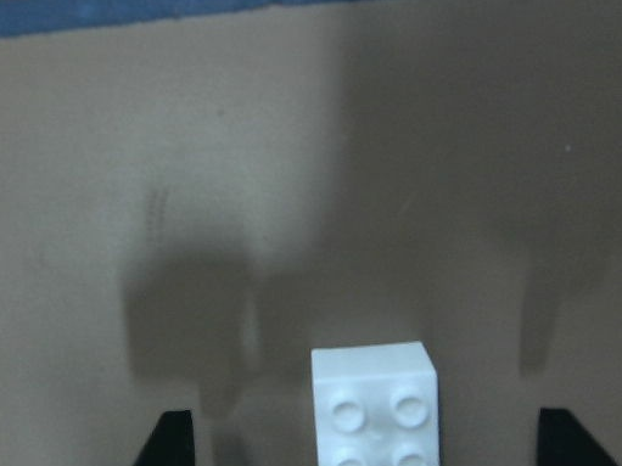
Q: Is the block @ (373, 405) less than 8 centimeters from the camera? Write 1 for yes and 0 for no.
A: 0
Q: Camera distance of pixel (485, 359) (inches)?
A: 6.8
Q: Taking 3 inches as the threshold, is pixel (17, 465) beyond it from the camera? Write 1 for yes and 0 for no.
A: 1
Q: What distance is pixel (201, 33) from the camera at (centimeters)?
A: 15.3
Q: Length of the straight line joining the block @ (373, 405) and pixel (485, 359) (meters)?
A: 0.042
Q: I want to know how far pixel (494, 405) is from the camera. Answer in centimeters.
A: 17.6
